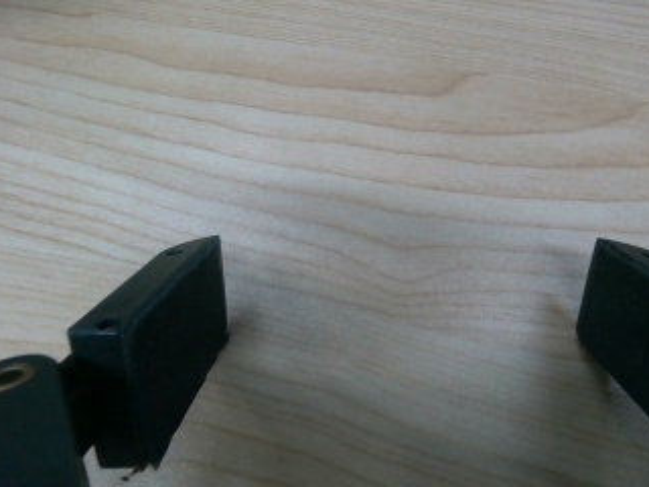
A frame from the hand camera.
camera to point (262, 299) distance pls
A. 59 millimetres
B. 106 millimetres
B.
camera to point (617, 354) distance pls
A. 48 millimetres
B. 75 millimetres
B.
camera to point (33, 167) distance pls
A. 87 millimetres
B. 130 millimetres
B.
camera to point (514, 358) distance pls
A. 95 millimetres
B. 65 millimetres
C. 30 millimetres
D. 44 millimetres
A.
